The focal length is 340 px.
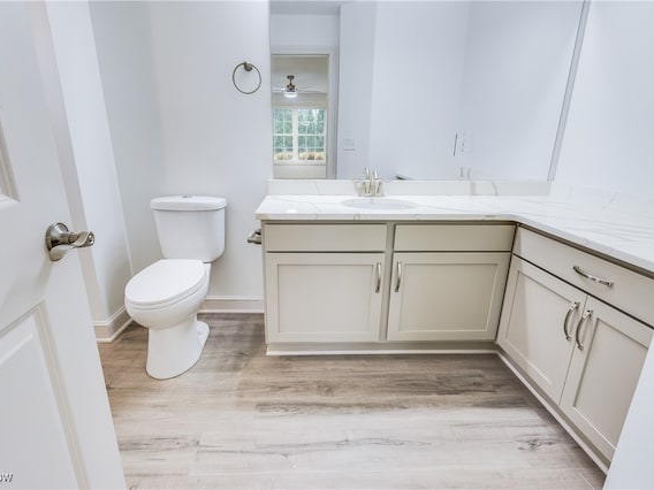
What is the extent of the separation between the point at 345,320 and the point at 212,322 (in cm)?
95

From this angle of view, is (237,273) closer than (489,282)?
No

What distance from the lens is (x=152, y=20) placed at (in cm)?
179

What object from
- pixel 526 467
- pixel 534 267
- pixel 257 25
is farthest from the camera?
pixel 257 25

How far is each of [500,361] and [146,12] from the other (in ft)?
8.80

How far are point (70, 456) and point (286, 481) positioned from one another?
0.79 meters

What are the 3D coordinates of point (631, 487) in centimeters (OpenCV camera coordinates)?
(66, 53, 76)

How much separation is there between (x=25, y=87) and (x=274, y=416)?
1.40 metres

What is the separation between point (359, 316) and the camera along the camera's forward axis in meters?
1.79

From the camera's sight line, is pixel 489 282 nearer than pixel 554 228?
No

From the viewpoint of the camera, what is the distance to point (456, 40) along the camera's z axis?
6.39 ft

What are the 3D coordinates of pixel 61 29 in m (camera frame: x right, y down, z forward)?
(-1.23, -1.00, 1.54)

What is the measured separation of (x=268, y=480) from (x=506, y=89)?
2.29 m

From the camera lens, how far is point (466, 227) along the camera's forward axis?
5.46ft

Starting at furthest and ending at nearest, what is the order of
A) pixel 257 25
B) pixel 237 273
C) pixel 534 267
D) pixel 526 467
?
pixel 237 273 → pixel 257 25 → pixel 534 267 → pixel 526 467

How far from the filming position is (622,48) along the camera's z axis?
1.61 m

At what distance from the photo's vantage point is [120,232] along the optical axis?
204cm

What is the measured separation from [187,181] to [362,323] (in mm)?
1340

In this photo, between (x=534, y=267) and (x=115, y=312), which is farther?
(x=115, y=312)

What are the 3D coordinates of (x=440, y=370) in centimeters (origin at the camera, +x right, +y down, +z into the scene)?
(59, 66, 180)

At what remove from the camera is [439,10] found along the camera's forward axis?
6.27 feet

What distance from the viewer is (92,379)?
2.27 feet

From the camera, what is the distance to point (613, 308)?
3.86ft
